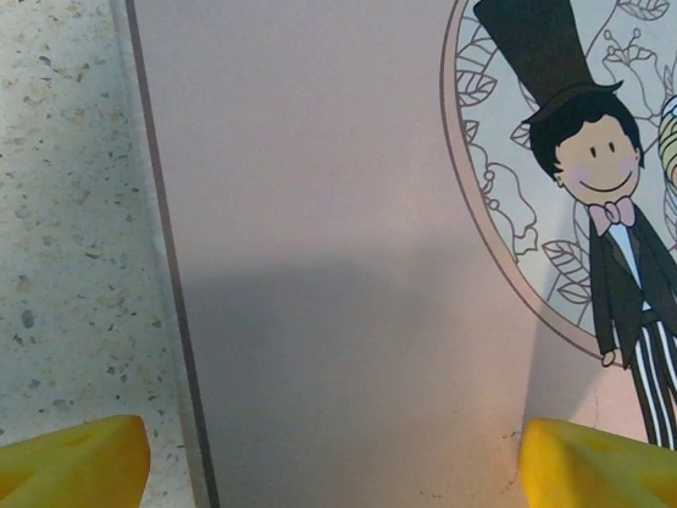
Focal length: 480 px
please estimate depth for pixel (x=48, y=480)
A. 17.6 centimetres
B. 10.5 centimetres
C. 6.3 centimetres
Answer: C.
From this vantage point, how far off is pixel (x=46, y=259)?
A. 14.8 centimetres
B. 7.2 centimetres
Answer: A.
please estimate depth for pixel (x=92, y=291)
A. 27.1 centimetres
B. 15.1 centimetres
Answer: B.
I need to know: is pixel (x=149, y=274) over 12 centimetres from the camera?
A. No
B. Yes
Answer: B.
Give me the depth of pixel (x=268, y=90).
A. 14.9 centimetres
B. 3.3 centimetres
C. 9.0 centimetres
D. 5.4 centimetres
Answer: C.
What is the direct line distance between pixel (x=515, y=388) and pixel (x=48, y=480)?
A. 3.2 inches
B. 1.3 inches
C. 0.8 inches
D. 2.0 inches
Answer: A.
